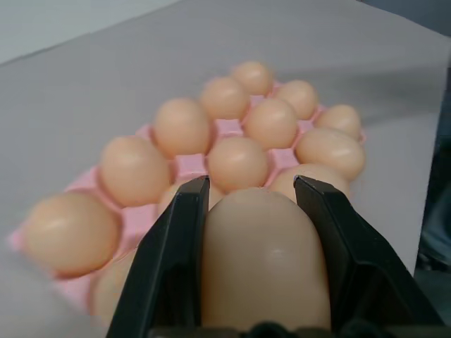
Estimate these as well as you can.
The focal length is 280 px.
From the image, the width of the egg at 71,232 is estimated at 4.3 cm.
